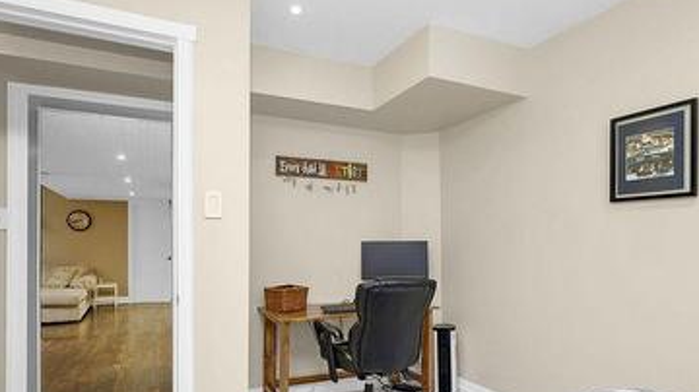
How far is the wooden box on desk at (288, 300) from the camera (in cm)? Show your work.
Edges: (263, 297), (307, 297)
Physical size ≈ 30.5 cm
Apparent size = 307 - 263 = 44 px
Focal length ≈ 420 px
Distance = focal length × physical size / apparent size = 420 × 30.5 / 44 = 291.1 cm
